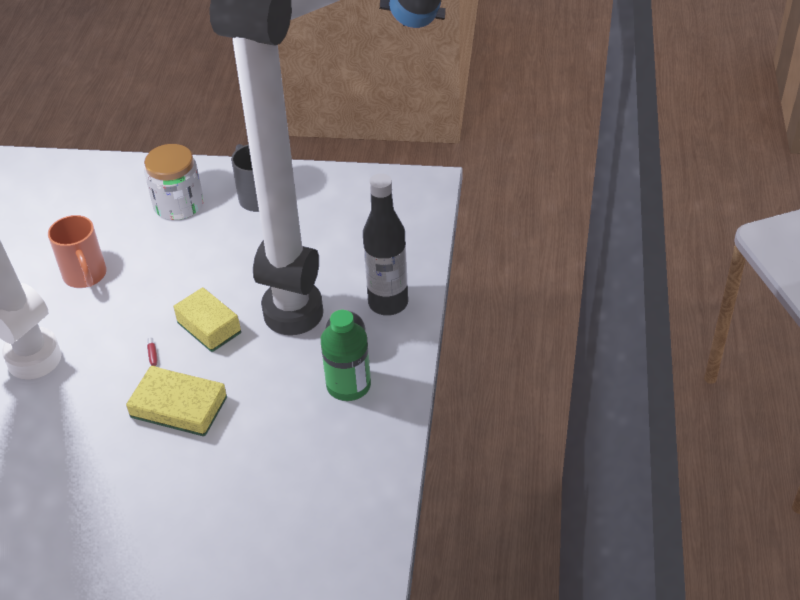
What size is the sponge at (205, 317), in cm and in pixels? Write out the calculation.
True size ≈ 9.2 cm
Endpoints: (184, 299), (231, 339)
Apparent size = √((231 − 184)² + (339 − 299)²) = 62 px
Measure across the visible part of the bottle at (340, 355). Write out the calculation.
True size ≈ 6.1 cm
Endpoints: (322, 357), (368, 353)
Apparent size = √((368 − 322)² + (357 − 353)²) = 46 px
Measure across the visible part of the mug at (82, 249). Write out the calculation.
True size ≈ 6.4 cm
Endpoints: (56, 258), (98, 244)
Apparent size = √((98 − 56)² + (258 − 244)²) = 44 px
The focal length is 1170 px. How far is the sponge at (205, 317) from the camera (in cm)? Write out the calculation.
Distance = focal length × true size / apparent size = 1170 × 9.2 / 62 = 173.6 cm
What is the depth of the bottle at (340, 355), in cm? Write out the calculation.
Distance = focal length × true size / apparent size = 1170 × 6.1 / 46 = 155.2 cm
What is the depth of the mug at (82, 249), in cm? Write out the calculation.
Distance = focal length × true size / apparent size = 1170 × 6.4 / 44 = 170.2 cm
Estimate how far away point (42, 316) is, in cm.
160.3
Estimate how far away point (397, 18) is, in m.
1.83
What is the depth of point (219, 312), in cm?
166.9
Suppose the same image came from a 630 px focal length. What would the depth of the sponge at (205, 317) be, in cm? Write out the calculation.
Distance = focal length × true size / apparent size = 630 × 9.2 / 62 = 93.5 cm
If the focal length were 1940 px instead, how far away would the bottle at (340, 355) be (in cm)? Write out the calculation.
Distance = focal length × true size / apparent size = 1940 × 6.1 / 46 = 257.3 cm
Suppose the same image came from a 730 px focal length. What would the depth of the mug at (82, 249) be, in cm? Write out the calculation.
Distance = focal length × true size / apparent size = 730 × 6.4 / 44 = 106.2 cm
